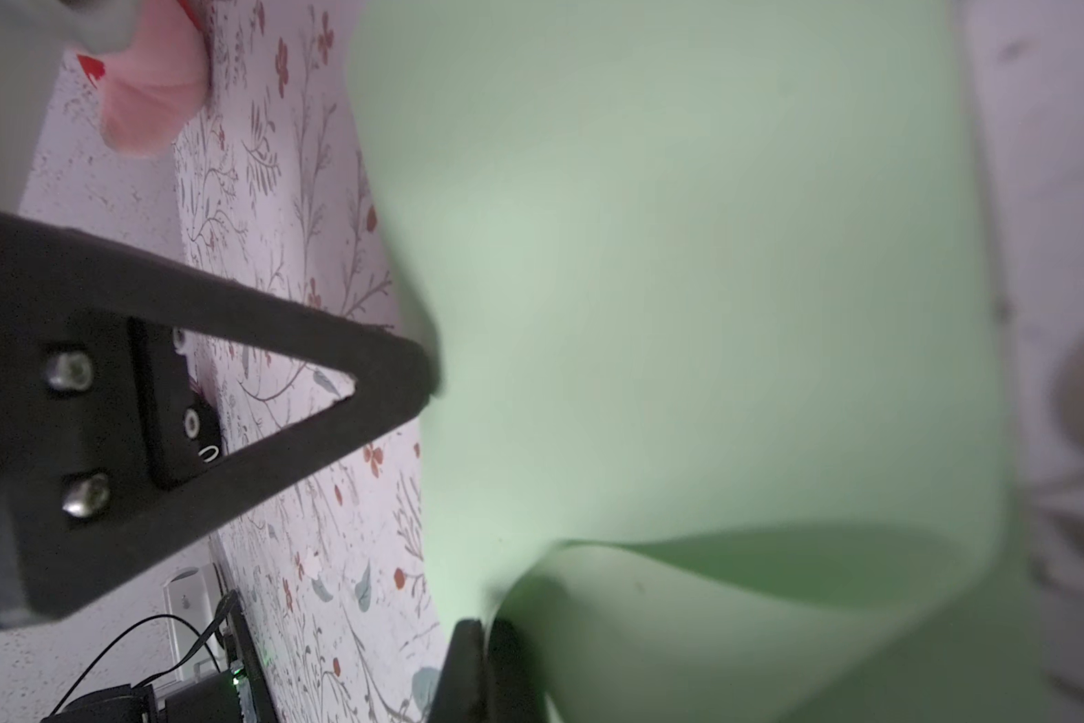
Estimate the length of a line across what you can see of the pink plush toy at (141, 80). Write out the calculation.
True span ~ 7.5 cm
Opposite edges: (100, 125), (198, 21)
Span in the image = sqrt((198 - 100)**2 + (125 - 21)**2) = 143 px
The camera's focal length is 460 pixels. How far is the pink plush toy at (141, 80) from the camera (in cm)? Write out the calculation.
Distance = focal length * true span / span in the image = 460 * 7.5 / 143 = 24.1 cm
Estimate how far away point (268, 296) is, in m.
0.090
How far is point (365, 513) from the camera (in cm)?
15.6
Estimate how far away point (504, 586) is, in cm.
9.5
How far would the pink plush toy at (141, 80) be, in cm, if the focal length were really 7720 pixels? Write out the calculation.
Distance = focal length * true span / span in the image = 7720 * 7.5 / 143 = 404.9 cm
